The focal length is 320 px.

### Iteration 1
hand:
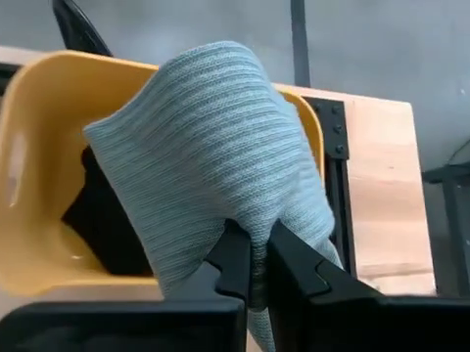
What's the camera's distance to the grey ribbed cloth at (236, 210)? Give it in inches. 3.7 inches
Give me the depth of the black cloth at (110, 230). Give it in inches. 9.7 inches
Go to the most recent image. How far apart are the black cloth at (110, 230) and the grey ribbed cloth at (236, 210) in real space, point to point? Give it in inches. 7.3 inches

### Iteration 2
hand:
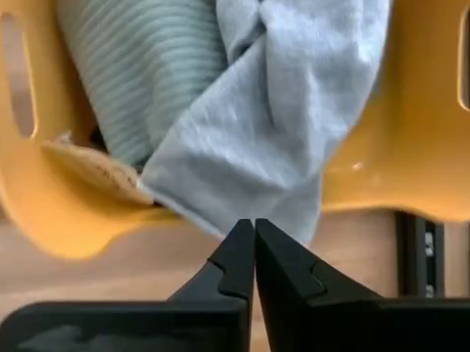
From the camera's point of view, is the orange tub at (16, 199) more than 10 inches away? no
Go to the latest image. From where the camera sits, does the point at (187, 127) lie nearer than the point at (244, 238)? no
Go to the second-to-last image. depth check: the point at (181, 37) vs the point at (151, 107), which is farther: the point at (181, 37)
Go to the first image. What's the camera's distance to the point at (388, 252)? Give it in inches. 12.9 inches
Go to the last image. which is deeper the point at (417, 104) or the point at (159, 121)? the point at (417, 104)
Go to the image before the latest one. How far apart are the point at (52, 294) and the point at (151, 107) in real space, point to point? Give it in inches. 8.0 inches
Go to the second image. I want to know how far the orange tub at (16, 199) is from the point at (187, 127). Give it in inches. 2.7 inches
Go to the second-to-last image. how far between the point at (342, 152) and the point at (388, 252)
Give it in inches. 4.7 inches
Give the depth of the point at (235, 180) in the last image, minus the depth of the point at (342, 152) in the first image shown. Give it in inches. -6.8 inches
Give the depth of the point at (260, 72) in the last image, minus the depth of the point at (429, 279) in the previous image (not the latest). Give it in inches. -8.8 inches
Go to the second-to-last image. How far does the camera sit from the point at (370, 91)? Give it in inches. 53.9 inches
